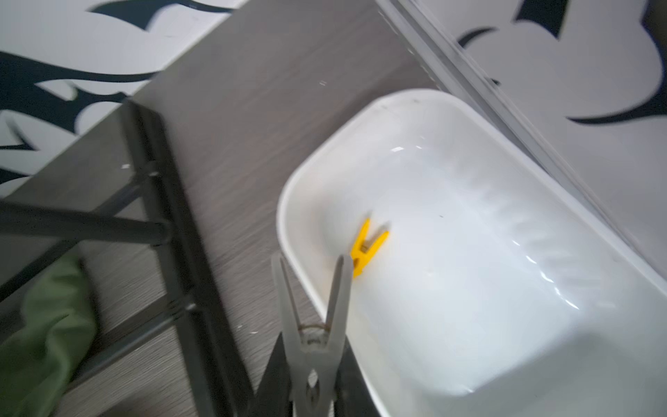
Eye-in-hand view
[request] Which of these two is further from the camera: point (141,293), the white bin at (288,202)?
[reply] Point (141,293).
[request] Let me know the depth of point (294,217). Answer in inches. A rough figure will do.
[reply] About 8 in.
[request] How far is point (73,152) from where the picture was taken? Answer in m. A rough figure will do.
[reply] About 0.38 m.
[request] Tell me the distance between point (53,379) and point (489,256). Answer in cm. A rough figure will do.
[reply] About 46 cm.
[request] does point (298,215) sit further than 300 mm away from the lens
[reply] No.
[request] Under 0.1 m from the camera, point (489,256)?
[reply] No.
